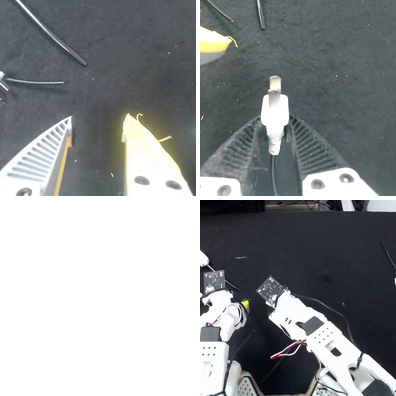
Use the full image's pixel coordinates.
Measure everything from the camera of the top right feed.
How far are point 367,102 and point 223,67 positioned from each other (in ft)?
0.53

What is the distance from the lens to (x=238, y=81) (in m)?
0.19

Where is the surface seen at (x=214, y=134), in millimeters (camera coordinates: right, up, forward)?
(-78, -35, 171)

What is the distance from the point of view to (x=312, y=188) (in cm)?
7.3

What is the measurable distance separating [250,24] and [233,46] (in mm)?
33

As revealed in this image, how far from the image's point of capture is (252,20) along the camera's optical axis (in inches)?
8.08

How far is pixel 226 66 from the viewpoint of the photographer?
7.39 inches

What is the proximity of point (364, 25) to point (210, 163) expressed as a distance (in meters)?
0.23

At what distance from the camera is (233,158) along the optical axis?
0.09 metres

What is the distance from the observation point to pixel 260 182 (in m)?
0.17

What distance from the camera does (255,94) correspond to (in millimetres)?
188

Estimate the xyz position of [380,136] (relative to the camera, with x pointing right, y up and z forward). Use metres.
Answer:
(0.089, -0.042, 0.209)

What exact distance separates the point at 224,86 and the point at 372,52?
177mm

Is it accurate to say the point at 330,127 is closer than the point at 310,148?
No

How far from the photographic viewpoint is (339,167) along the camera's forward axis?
0.09 m

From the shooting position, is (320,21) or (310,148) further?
(320,21)

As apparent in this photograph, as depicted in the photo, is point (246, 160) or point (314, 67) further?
point (314, 67)

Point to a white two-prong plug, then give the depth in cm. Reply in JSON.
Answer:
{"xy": [275, 108], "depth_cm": 11.5}
